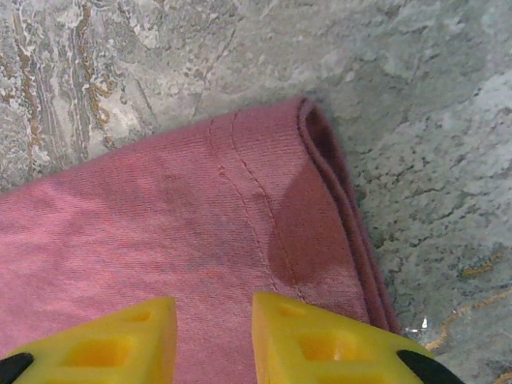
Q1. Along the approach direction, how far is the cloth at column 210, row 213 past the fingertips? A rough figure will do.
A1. 12 mm

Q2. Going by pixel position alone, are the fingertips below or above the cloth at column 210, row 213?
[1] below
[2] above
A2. 1

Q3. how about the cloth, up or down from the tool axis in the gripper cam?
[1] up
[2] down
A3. 1

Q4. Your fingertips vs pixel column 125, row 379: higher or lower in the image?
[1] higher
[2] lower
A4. 1

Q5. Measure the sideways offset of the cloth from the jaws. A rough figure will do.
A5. 1 mm left

